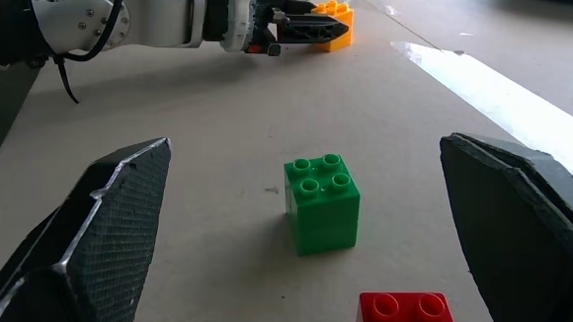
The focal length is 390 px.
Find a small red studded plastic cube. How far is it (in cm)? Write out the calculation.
Position in the image: (390, 316)
Opposite edges: (357, 317), (451, 317)
Size in pixels = 451 - 357 = 94 px
Actual size: about 3.3 cm
Distance = focal length * actual size / size in pixels = 390 * 3.3 / 94 = 13.7 cm
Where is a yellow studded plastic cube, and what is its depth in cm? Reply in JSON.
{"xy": [342, 13], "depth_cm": 38.4}
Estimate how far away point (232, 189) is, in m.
0.243
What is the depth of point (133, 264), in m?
0.077
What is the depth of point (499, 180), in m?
0.074
